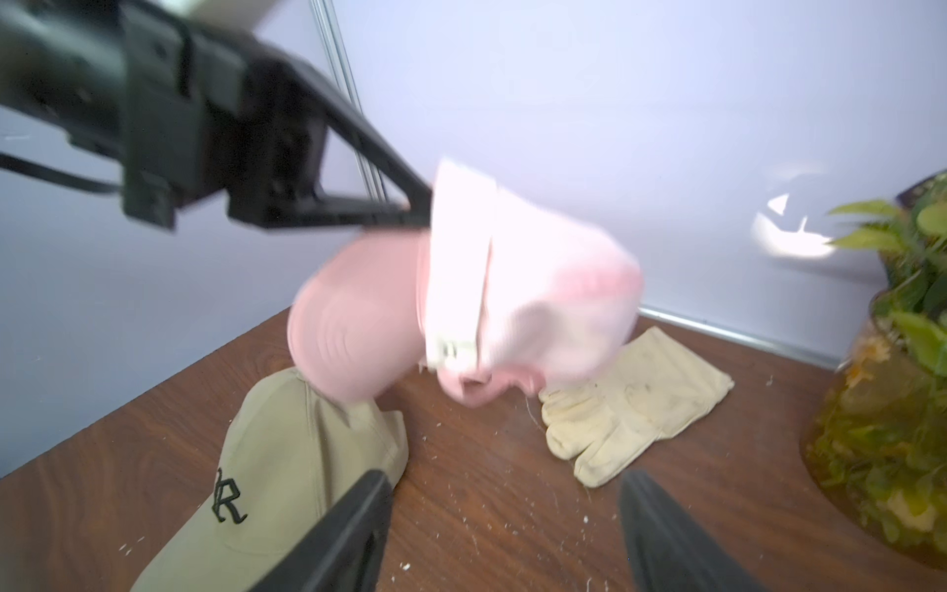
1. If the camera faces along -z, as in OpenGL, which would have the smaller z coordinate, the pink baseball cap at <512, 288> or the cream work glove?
The cream work glove.
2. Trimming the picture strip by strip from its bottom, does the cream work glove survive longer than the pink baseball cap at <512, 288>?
No.
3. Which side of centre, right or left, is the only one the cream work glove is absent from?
Left.
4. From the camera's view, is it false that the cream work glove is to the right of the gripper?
No.
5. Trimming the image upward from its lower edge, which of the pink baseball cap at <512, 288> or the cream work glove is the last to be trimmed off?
The pink baseball cap.
